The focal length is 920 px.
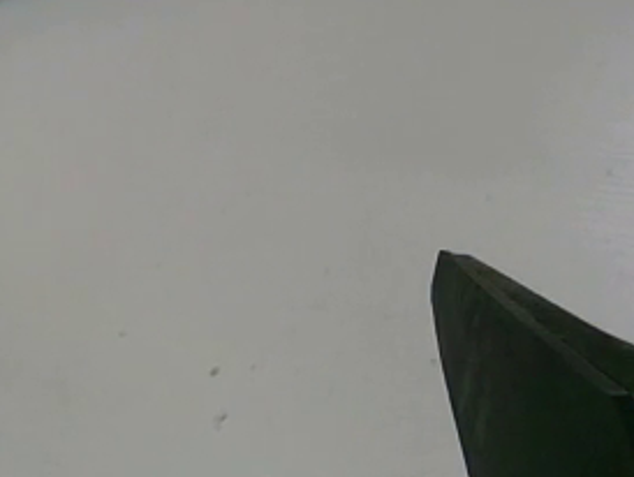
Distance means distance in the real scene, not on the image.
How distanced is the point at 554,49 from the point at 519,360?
16.59 inches

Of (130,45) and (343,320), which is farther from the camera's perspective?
(130,45)

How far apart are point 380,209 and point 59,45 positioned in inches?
11.10

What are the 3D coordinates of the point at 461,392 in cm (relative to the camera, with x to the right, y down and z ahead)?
(2.1, 2.2, 14.1)

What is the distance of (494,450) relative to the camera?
4.97 inches

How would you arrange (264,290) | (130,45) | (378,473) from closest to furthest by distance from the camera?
(378,473) < (264,290) < (130,45)

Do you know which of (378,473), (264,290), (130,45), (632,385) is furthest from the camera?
(130,45)

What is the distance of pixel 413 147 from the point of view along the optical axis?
0.52 m

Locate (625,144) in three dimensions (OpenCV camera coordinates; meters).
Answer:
(0.155, -0.048, 0.482)

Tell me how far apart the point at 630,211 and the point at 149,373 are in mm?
285

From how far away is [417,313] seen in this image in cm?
50.2

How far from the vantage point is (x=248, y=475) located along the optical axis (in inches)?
20.38

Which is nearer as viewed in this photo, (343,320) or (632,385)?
(632,385)

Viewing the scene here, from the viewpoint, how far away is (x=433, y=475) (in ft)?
1.58

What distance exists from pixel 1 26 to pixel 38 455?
1.058 feet

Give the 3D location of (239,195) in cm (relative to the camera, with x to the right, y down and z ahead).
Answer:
(-4.8, -2.6, 55.8)

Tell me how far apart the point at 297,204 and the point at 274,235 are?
0.88 inches

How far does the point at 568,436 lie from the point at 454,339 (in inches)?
1.75

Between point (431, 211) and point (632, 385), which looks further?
point (431, 211)

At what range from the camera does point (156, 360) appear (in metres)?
0.56

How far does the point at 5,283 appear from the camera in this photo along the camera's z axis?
612mm

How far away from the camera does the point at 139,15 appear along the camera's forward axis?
24.44 inches

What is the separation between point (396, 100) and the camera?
21.01 inches
